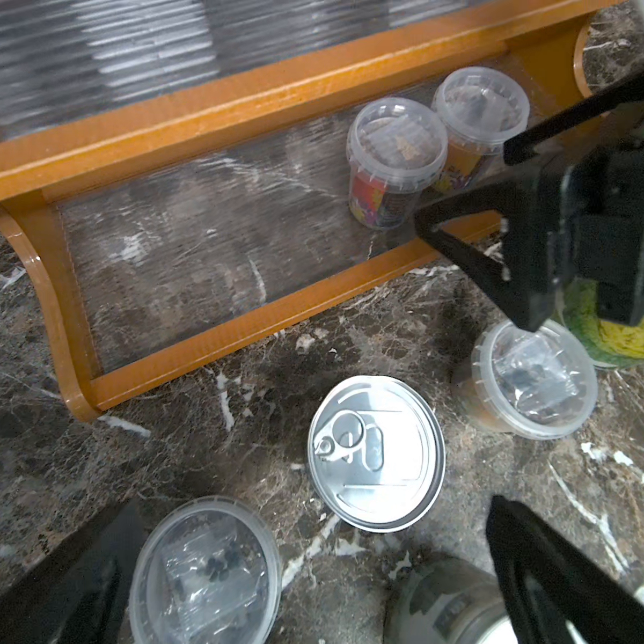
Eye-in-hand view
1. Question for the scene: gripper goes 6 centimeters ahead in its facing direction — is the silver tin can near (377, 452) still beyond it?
yes
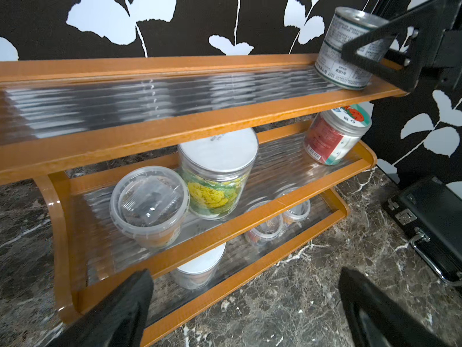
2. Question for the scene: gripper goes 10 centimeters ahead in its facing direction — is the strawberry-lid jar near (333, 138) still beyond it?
yes
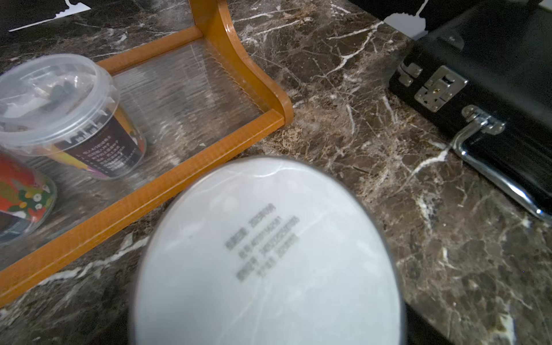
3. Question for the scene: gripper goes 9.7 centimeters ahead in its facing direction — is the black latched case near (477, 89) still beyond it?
yes
